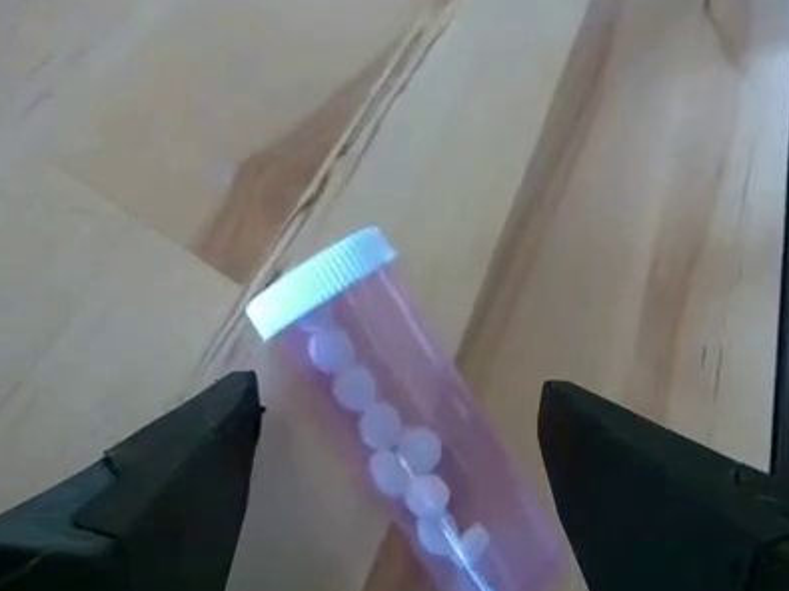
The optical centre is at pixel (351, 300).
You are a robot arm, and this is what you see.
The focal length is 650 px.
Suppose the fingertips of the gripper sit at the origin. Along the camera axes, x right, y down, z forward, where is the magenta medicine bottle, in m?
(-0.001, 0.004, 0.001)

